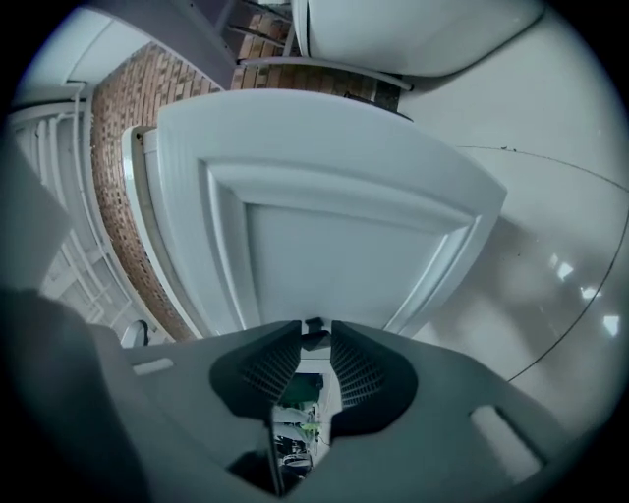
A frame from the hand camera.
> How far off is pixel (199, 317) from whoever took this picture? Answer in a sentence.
The distance from the camera to pixel (199, 317) comes out to 46.9 cm.
